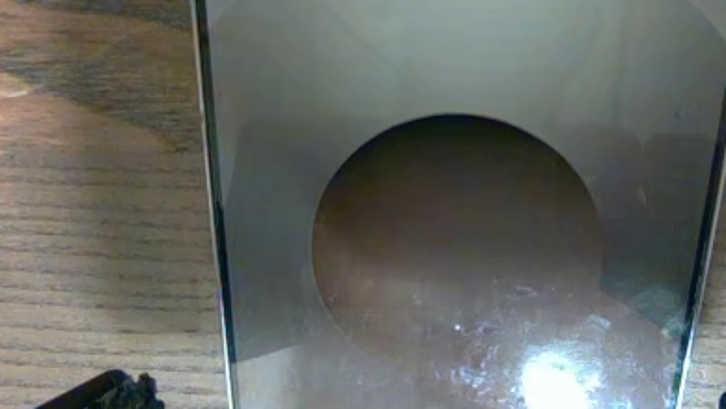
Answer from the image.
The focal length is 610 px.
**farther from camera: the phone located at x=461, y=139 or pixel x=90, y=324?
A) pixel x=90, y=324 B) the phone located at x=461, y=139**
A) pixel x=90, y=324

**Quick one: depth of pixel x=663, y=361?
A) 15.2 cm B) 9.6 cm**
B) 9.6 cm

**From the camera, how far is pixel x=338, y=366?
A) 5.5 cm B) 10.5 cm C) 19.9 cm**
B) 10.5 cm

